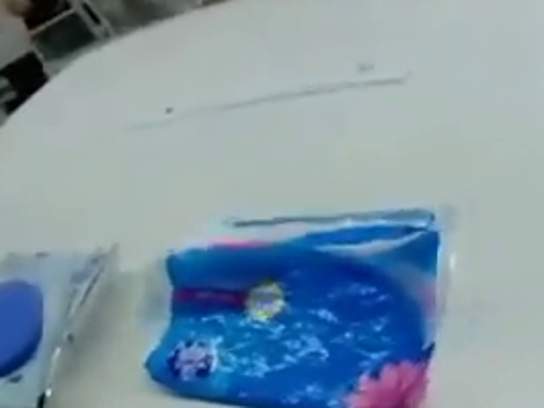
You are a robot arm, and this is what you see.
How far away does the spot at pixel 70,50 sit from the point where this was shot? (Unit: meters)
About 2.424 meters
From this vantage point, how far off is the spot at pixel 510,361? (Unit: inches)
About 5.8 inches
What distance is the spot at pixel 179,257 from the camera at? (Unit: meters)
About 0.196 meters
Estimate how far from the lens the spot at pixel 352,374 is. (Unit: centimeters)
About 16.2 centimeters
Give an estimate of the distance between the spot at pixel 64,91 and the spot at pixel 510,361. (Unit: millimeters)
About 865 millimeters
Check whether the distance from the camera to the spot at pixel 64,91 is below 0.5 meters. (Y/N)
N
